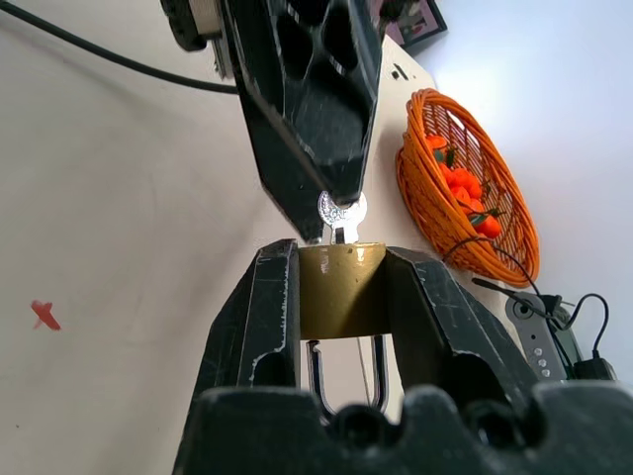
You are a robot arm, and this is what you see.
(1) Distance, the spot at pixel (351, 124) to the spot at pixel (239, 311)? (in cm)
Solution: ~4.7 cm
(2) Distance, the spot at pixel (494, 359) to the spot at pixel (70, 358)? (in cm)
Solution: ~18.0 cm
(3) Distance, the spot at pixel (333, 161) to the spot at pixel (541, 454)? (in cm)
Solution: ~6.5 cm
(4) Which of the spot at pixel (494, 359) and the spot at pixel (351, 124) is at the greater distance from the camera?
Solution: Probably the spot at pixel (351, 124).
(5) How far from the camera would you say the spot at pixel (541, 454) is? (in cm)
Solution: That's 4.2 cm.
